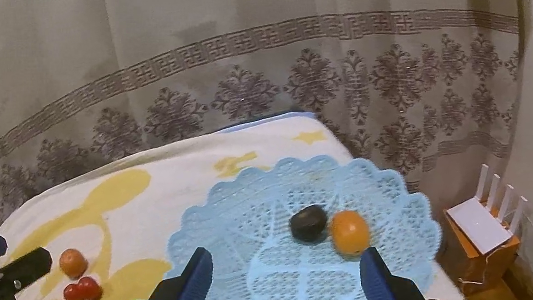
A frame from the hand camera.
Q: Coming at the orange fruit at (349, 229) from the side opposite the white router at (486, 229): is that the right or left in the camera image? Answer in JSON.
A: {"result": "left"}
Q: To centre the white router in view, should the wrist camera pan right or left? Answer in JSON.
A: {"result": "right"}
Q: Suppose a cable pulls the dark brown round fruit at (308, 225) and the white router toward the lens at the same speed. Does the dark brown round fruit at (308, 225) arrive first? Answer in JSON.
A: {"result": "yes"}
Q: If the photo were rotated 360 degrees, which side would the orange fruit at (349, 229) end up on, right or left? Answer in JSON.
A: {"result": "right"}
